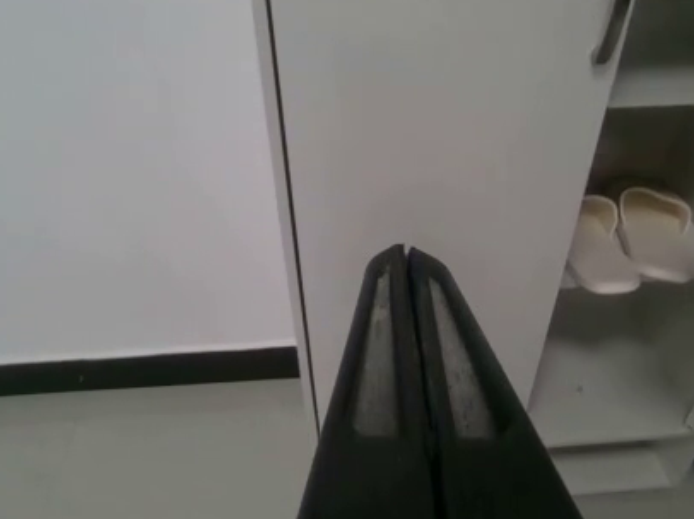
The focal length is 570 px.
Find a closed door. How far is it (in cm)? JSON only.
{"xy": [431, 130], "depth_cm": 39.7}
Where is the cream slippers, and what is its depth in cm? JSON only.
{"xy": [640, 236], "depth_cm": 63.4}
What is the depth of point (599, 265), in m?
0.600
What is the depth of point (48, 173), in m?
0.691
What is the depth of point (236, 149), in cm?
68.6
